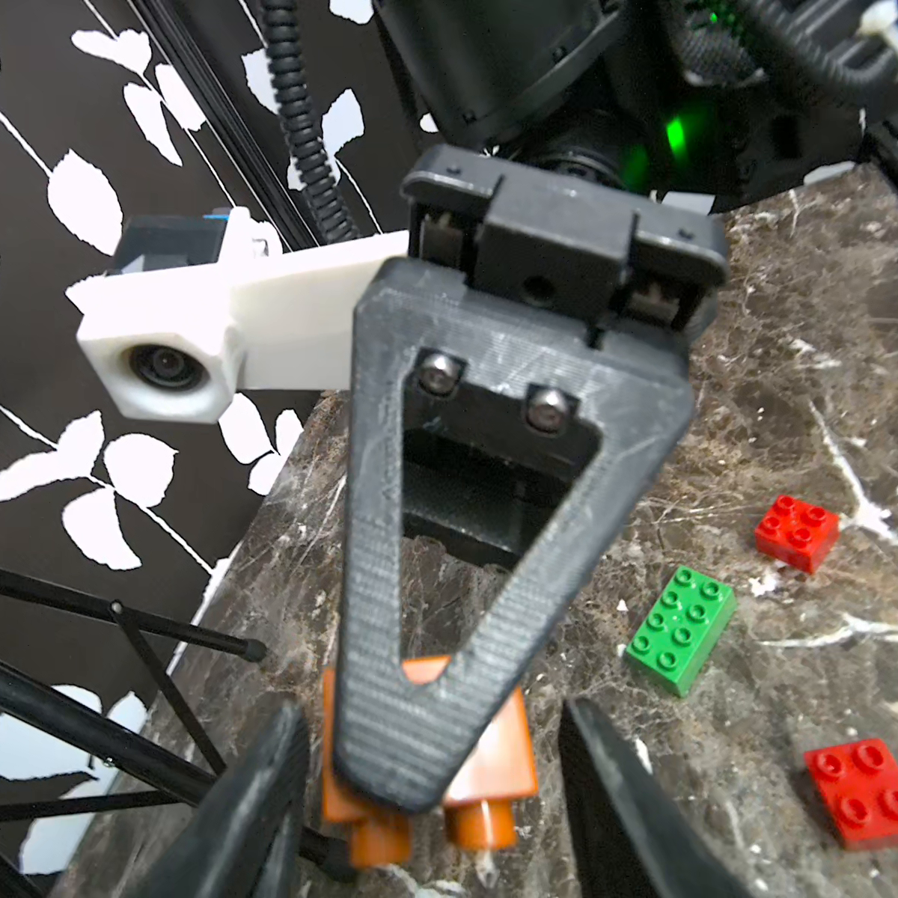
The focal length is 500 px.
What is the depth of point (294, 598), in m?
0.511
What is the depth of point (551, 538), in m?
0.082
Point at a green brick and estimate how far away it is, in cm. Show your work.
Pixel: (674, 640)
Edges: (655, 675), (708, 578)
Apparent span = sqrt((708 - 655)^2 + (675 - 578)^2) = 111 px
Real span: about 6.3 cm
Depth = focal length * real span / apparent span = 500 * 6.3 / 111 = 28.4 cm
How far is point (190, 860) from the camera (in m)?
0.060
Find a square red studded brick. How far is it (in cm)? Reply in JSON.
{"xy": [869, 796], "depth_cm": 21.3}
